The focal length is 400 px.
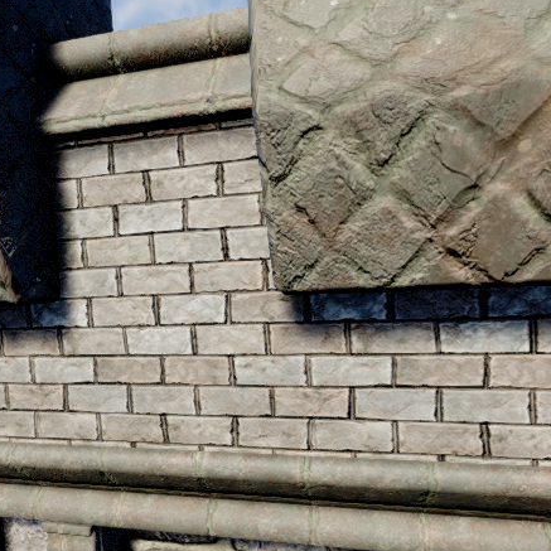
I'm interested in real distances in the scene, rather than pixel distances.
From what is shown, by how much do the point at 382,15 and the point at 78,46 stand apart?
1.56m

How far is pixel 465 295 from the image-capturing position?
172 centimetres

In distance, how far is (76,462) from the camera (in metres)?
2.00

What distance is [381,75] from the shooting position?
1283 mm

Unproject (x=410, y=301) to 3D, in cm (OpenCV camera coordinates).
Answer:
(58, 12, 176)

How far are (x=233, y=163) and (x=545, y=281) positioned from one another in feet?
4.42

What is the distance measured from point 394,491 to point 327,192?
4.39 feet

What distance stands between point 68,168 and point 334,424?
1817 mm

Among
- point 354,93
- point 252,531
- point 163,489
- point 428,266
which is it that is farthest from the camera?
point 163,489

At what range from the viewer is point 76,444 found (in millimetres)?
2063

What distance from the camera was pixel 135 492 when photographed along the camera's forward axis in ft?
7.05

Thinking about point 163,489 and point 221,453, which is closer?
point 221,453

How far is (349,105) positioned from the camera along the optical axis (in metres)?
1.32

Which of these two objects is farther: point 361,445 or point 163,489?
point 163,489

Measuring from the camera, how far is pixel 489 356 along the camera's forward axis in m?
1.70

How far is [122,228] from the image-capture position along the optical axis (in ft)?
6.62

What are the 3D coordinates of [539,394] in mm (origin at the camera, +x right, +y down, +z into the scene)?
(1094, 499, 1658)

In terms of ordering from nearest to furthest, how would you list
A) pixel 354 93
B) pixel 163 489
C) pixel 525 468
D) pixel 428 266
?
pixel 354 93, pixel 428 266, pixel 525 468, pixel 163 489

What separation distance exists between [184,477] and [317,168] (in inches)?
61.9

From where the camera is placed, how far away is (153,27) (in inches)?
79.6

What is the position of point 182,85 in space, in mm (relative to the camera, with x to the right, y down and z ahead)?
(-431, -863, 1936)

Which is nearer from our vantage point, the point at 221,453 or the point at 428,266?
the point at 428,266

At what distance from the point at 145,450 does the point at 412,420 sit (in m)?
1.31
